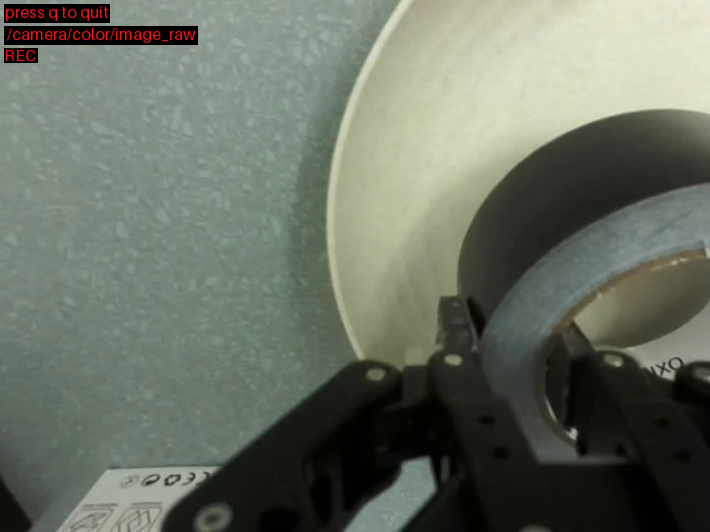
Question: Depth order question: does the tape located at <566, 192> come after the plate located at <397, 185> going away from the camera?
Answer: nope

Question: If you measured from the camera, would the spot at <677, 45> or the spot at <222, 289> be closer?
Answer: spot at <677, 45>

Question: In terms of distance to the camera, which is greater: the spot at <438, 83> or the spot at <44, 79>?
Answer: spot at <44, 79>

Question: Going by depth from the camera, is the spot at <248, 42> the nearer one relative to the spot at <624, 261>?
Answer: nope

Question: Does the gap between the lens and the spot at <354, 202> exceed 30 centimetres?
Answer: nope

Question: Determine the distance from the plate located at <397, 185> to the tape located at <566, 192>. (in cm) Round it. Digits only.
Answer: 8

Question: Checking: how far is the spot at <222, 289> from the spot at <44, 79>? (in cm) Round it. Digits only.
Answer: 11

